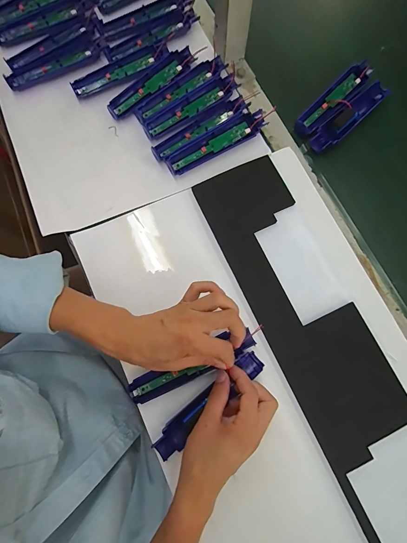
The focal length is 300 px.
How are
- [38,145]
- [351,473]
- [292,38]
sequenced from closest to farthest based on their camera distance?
[351,473]
[38,145]
[292,38]

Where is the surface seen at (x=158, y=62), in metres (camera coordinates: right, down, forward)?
(-0.075, -0.348, 0.497)

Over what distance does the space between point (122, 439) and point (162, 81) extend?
0.55m

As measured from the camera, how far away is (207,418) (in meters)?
0.33

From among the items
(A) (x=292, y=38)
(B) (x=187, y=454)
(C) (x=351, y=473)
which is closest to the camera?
(B) (x=187, y=454)

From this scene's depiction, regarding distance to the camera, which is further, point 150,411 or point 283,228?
point 283,228

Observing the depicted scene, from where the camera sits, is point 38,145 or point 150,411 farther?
point 38,145

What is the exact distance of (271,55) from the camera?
82.0 centimetres

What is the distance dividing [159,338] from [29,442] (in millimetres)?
153

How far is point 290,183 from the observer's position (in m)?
0.47

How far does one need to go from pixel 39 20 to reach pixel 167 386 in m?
0.64

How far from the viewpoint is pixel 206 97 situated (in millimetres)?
488

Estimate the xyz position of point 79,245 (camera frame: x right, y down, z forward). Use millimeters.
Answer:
(-186, -39, 447)

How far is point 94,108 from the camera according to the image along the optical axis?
483mm

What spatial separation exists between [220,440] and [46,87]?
0.58 metres

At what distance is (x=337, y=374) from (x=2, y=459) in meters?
0.42

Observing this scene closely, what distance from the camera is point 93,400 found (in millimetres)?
434

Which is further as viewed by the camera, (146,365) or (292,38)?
(292,38)

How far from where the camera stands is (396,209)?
0.50 m

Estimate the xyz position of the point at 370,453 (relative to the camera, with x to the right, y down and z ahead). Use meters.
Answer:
(0.210, 0.230, 0.376)

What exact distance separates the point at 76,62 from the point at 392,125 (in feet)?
1.75

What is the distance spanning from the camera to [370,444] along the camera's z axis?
0.38 m

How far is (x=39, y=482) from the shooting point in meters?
0.29
